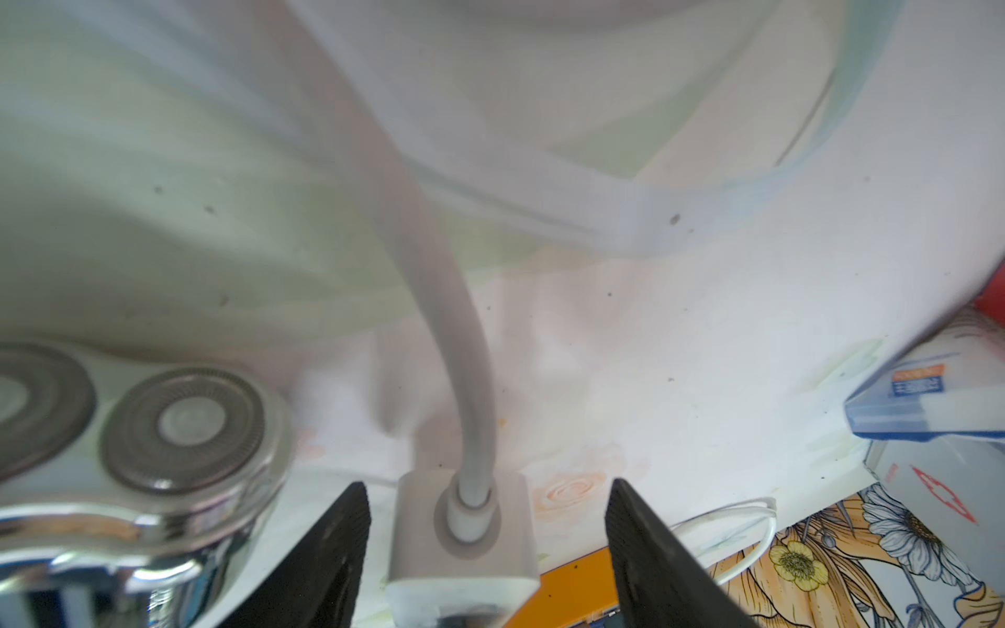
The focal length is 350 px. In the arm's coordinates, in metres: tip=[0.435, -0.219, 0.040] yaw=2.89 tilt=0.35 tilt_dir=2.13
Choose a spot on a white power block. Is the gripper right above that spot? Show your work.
White power block: pixel (458, 581)
Going straight down, the gripper lands at: (492, 503)
Error right in the image ≈ -0.013 m
Error up in the image ≈ -0.003 m
Image right, in the arm's axes = (cos(yaw), sin(yaw)) = (cos(2.89), sin(2.89)) = (-0.969, 0.249)
Image up, in the arm's axes = (-sin(yaw), cos(yaw)) = (-0.249, -0.969)
Move = error right × image right + error up × image up = -0.013 × (-0.969, 0.249) + (-0.003) × (-0.249, -0.969) = (0.013, 0.000) m
Goal = tip + move = (0.435, -0.219) + (0.013, 0.000) = (0.448, -0.219) m
Length of the move = √(0.013² + 0.000²) = 0.013 m
Lined up (within 0.02 m)? 0.013 < 0.02, so yes
